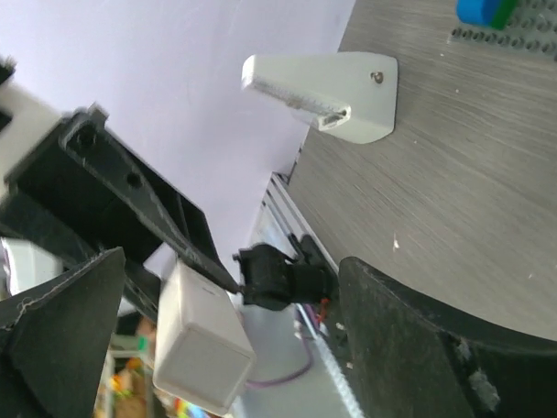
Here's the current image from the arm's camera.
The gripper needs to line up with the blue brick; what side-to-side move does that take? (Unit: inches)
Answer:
9 inches to the right
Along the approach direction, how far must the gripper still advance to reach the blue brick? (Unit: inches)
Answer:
about 12 inches
